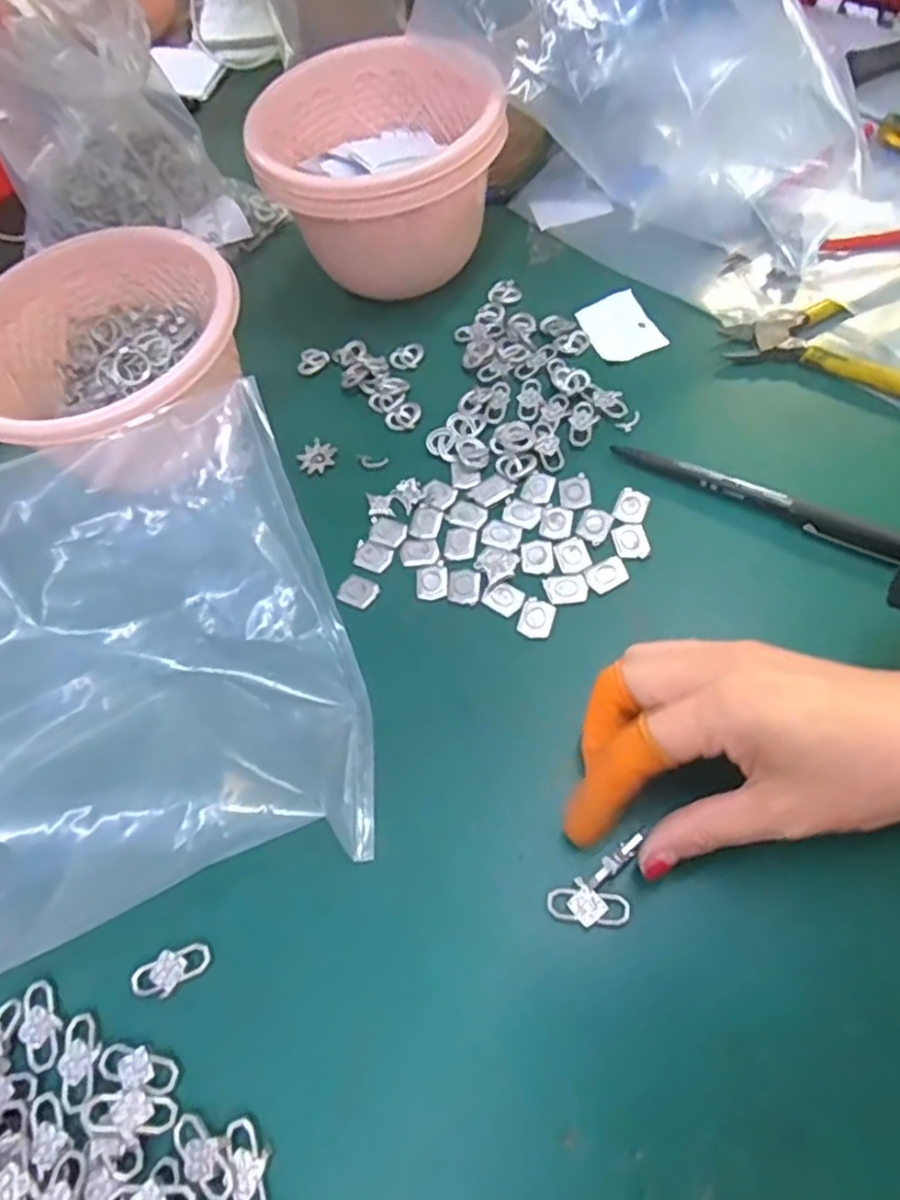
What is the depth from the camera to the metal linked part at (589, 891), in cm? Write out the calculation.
Edges: (546, 902), (648, 831)
Actual size across the view ≈ 4.9 cm
Apparent size = sqrt((648 - 546)^2 + (902 - 831)^2) = 124 px
Focal length ≈ 700 px
Depth = focal length * actual size / apparent size = 700 * 4.9 / 124 = 27.7 cm
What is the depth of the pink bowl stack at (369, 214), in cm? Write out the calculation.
Edges: (243, 137), (507, 137)
Actual size across the view ≈ 16.7 cm
Apparent size = 507 - 243 = 264 px
Depth = focal length * actual size / apparent size = 700 * 16.7 / 264 = 44.3 cm
